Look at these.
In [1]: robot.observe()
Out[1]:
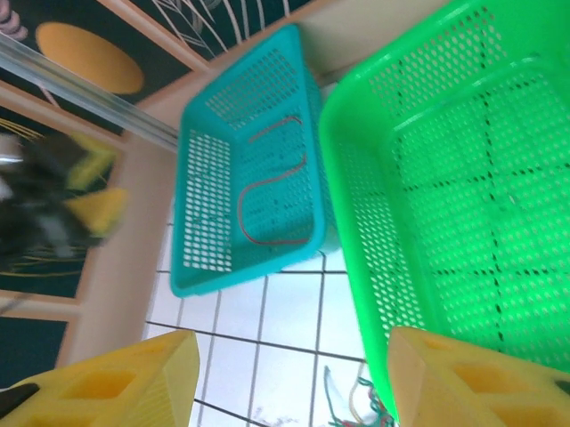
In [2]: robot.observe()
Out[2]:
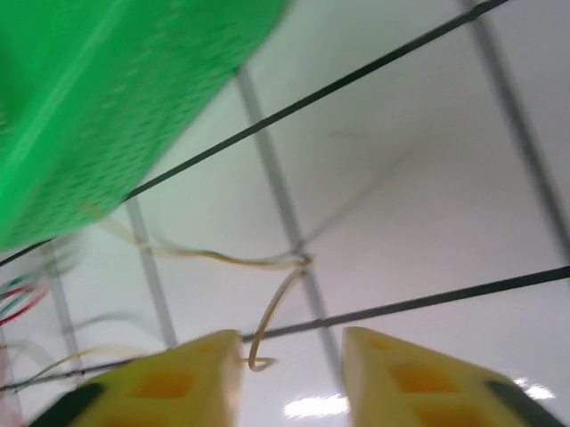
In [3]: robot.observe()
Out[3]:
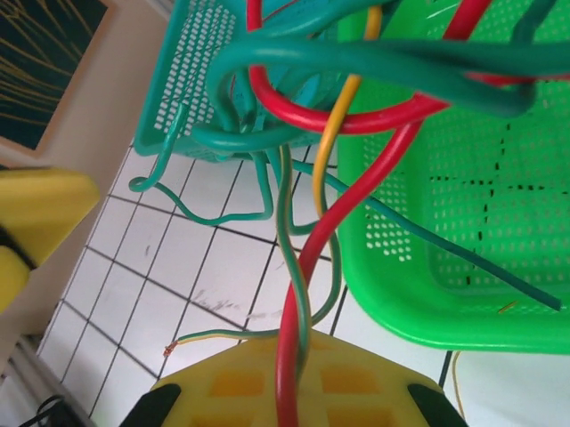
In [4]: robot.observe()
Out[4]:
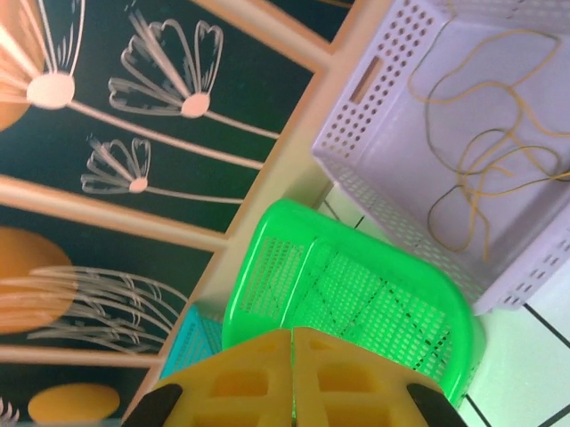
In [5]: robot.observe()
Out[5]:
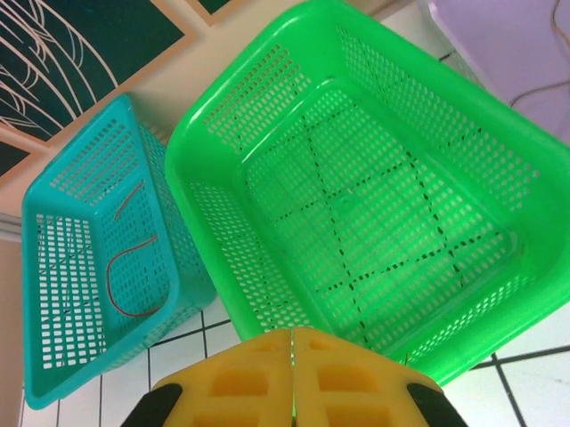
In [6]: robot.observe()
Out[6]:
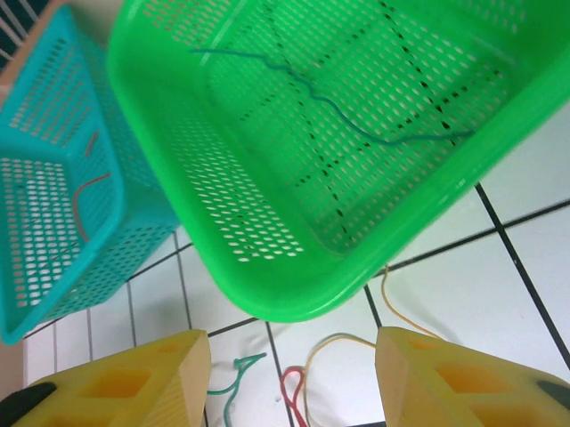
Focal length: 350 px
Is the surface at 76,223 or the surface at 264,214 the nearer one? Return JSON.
{"estimate": "surface at 264,214"}
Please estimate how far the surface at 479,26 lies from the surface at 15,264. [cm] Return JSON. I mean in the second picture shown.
{"estimate_cm": 34.3}
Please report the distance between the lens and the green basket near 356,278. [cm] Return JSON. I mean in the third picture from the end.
{"estimate_cm": 48.5}
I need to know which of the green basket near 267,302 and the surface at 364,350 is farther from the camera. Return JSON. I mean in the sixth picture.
{"estimate": "surface at 364,350"}
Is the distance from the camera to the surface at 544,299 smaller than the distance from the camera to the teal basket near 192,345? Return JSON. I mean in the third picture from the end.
{"estimate": true}
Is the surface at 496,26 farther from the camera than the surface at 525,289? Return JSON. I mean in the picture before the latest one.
{"estimate": true}
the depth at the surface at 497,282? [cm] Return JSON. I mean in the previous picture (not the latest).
{"estimate_cm": 29.2}
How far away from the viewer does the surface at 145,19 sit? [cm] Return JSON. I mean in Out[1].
{"estimate_cm": 52.9}
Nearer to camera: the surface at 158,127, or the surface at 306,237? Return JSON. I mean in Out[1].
{"estimate": "surface at 306,237"}
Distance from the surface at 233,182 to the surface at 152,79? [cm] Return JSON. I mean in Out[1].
{"estimate_cm": 26.3}
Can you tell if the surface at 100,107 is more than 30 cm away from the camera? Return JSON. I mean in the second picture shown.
{"estimate": false}
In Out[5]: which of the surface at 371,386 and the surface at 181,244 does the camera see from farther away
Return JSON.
{"estimate": "surface at 181,244"}
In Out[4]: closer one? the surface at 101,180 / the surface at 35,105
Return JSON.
{"estimate": "surface at 35,105"}
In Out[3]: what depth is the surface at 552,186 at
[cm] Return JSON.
{"estimate_cm": 26.9}
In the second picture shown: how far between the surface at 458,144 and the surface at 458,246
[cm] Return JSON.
{"estimate_cm": 4.0}
